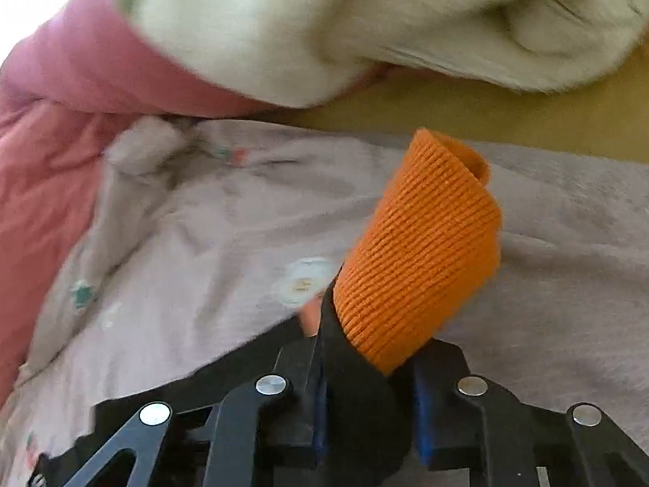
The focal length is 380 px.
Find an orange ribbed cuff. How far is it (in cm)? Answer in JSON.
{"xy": [426, 251], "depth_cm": 8.7}
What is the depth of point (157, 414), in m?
0.065
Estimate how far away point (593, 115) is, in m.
0.167
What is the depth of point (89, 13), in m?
0.221
